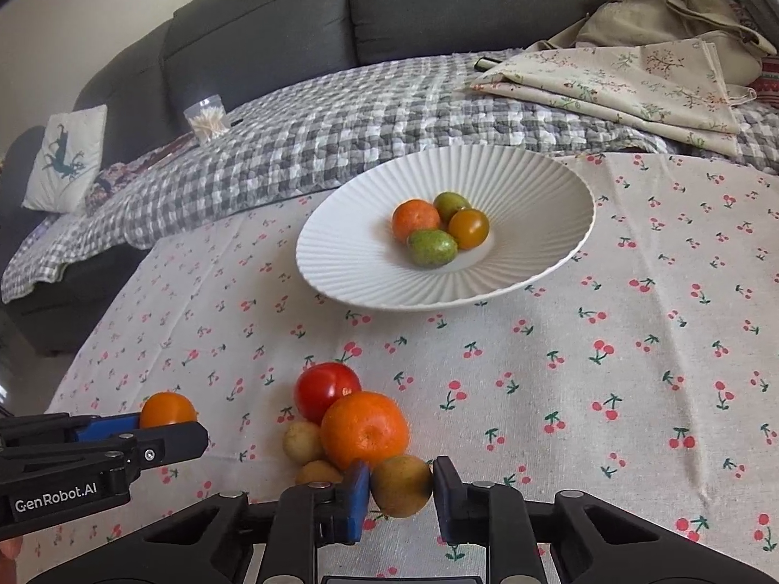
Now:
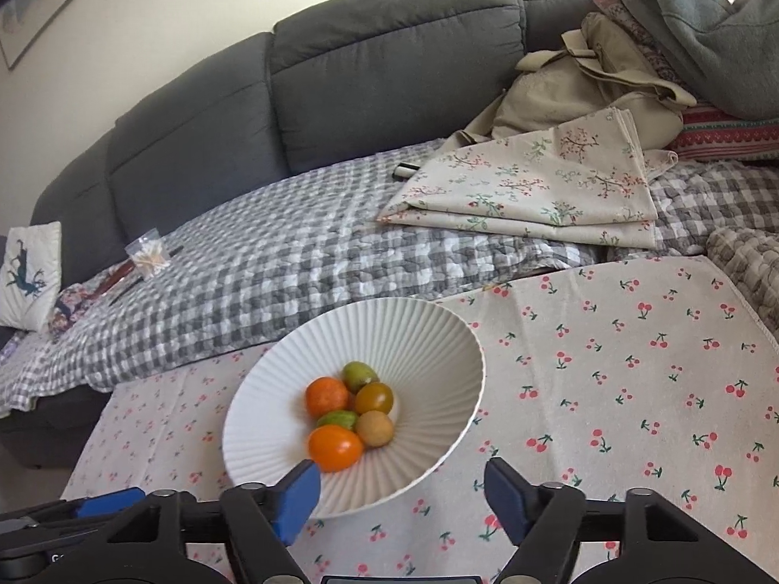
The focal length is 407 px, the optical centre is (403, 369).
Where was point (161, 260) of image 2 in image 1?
[220, 127]
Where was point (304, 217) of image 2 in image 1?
[384, 87]
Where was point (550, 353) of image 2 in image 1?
[644, 217]
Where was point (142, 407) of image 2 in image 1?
[187, 252]
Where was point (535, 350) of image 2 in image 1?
[629, 213]
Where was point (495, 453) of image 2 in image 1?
[597, 289]
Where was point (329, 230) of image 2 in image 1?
[414, 96]
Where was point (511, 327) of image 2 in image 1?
[605, 190]
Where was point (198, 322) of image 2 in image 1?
[264, 168]
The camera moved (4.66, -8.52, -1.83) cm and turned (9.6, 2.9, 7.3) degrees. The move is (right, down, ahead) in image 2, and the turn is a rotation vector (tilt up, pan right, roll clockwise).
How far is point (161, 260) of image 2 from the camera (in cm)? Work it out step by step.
Match in image 1: (220, 127)
Lens distortion: too large to triangulate
Depth by eye ≈ 63.8 cm
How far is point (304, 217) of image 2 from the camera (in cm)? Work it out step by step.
Match in image 1: (384, 87)
Lens distortion: too large to triangulate
Depth by eye ≈ 54.6 cm
